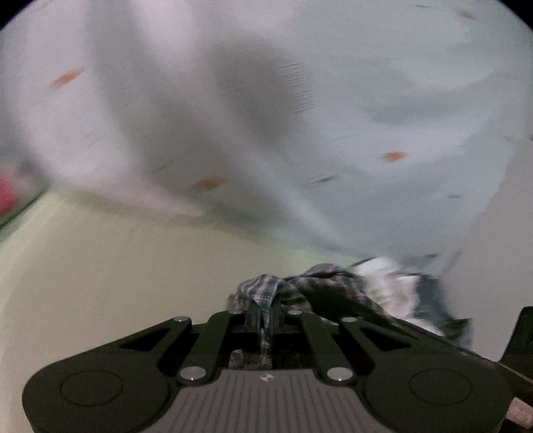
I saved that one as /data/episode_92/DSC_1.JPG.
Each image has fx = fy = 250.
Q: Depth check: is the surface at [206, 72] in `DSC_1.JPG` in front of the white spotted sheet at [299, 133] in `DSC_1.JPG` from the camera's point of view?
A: Yes.
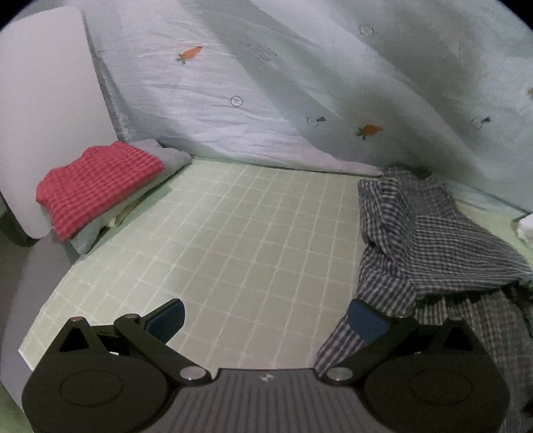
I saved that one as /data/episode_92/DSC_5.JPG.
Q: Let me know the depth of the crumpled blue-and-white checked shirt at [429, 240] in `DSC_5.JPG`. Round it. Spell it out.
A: Thirty-five centimetres.
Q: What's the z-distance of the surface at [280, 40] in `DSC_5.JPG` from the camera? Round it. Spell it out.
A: Forty centimetres.
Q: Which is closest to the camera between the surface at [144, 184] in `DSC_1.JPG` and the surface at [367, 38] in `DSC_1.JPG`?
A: The surface at [367, 38] in `DSC_1.JPG`.
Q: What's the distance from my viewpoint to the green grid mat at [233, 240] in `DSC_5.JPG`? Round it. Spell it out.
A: Forty centimetres.
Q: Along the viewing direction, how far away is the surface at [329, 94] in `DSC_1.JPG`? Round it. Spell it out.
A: Forty-two centimetres.
